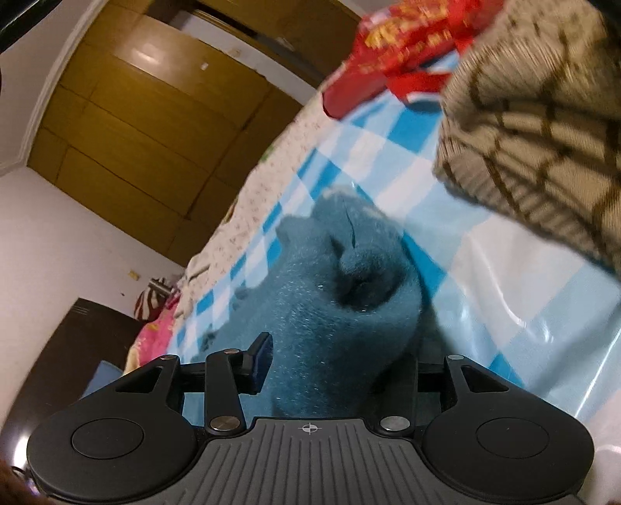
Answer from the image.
Roughly how far is the spot at pixel 494,391 from the spot at pixel 457,332 in the actual scene? Measure in mm.
approximately 55 millimeters
the depth at the spot at pixel 457,332? Measure in mm.
approximately 119 millimeters
Which sits in front relative to the camera, the spot at pixel 376,162 or the spot at pixel 494,391?
the spot at pixel 494,391
Give me the depth of the spot at pixel 245,89. Measure in mm.
approximately 1778 millimeters
In terms of distance to the camera, which is greater: the spot at pixel 64,228 or the spot at pixel 543,272?
the spot at pixel 64,228
